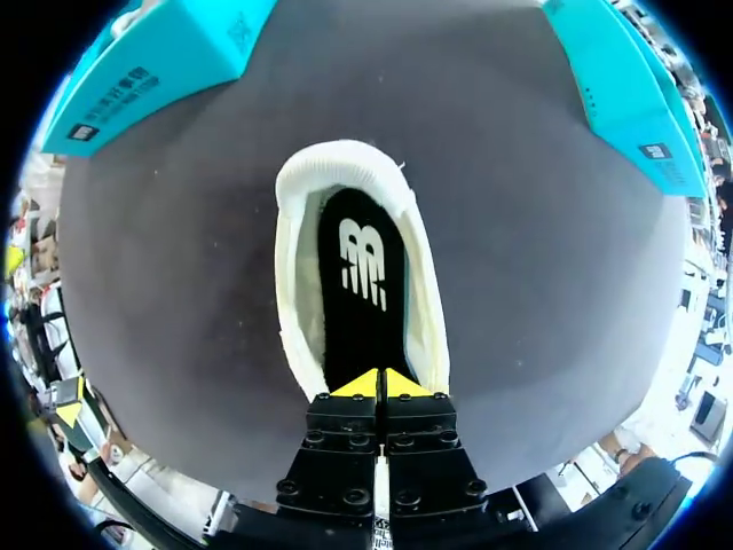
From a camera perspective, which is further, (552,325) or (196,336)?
(552,325)

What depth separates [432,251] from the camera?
195mm

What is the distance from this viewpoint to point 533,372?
236 mm

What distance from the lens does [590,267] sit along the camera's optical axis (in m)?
0.214

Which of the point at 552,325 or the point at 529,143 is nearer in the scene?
the point at 529,143

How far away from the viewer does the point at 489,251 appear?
0.653ft

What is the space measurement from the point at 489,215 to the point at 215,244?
0.802ft

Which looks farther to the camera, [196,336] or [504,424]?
[504,424]

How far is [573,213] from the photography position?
0.651 feet

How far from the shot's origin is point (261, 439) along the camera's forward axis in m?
0.227

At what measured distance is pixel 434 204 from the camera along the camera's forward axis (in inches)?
7.35

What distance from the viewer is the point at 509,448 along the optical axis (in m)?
0.268

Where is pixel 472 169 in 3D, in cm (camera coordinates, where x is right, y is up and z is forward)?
(7.7, 9.7, 18.2)

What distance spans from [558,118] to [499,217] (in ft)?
0.539

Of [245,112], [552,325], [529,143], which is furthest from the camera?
[552,325]

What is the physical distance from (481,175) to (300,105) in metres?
0.169

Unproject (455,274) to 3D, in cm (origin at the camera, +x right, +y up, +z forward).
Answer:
(6.2, 0.6, 20.0)

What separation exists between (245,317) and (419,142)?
8.47 inches

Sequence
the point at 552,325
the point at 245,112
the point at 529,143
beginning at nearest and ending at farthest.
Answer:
the point at 245,112 < the point at 529,143 < the point at 552,325

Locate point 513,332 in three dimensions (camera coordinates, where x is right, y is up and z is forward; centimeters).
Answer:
(13.5, -5.3, 21.9)

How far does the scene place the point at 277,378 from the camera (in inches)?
8.20

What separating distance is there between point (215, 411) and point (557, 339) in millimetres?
427

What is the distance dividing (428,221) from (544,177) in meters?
0.139
